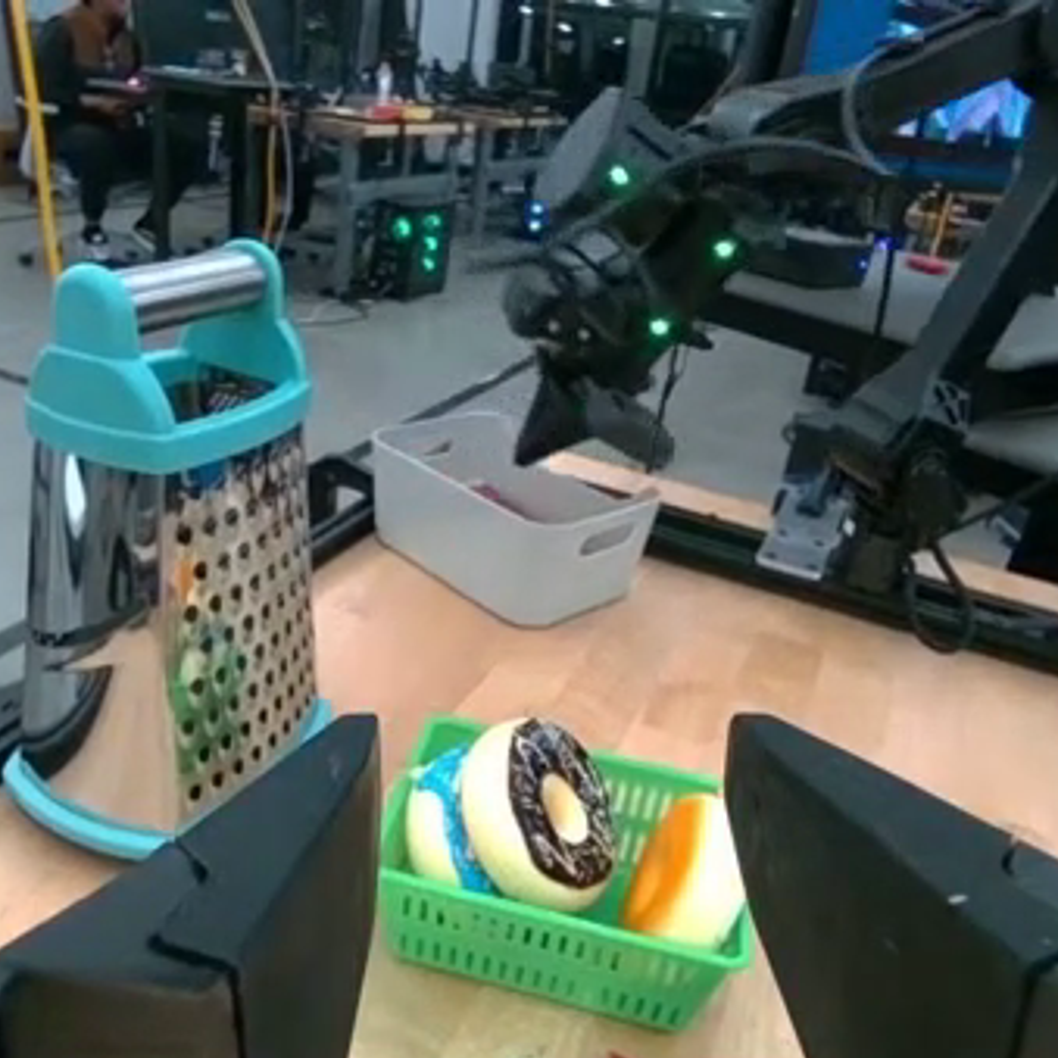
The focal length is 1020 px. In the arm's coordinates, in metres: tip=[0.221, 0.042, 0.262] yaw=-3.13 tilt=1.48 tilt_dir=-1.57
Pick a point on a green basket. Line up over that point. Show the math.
Green basket: pixel (560, 909)
Where the gripper would land: below the image
Error right in the image ≈ 0.060 m
Error up in the image ≈ 0.213 m
Image right, in the arm's axes = (cos(yaw), sin(yaw)) = (cos(-3.13), sin(-3.13)) = (-1.000, -0.012)
Image up, in the arm's axes = (-sin(yaw), cos(yaw)) = (0.012, -1.000)
Move = error right × image right + error up × image up = 0.060 × (-1.000, -0.012) + 0.213 × (0.012, -1.000) = (-0.057, -0.214) m
New position = tip + move = (0.221, 0.042) + (-0.057, -0.214) = (0.164, -0.172) m
Distance to move = √((-0.057)² + (-0.214)²) = 0.221 m
Lined up already (within 0.02 m)? 0.221 ≥ 0.02, so no
